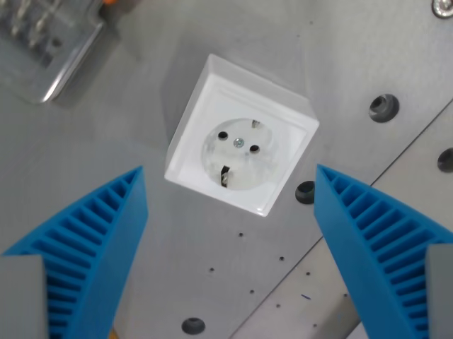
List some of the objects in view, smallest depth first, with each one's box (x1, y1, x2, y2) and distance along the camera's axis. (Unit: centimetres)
metal screw: [35, 12, 49, 32], 21.7 cm
metal screw: [11, 25, 21, 37], 21.8 cm
clear plastic box: [0, 0, 103, 102], 22.2 cm
white power socket: [165, 55, 319, 216], 23.1 cm
metal screw: [234, 138, 245, 148], 23.3 cm

